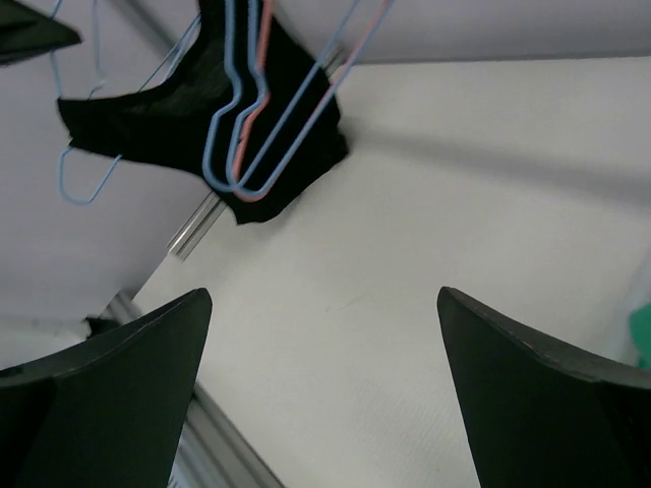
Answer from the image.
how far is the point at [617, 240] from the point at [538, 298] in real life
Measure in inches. 4.0
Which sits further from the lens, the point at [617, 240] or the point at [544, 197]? point at [544, 197]
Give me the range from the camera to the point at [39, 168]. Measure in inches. 28.2
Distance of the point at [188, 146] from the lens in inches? 20.6
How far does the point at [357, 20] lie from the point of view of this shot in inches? 31.9
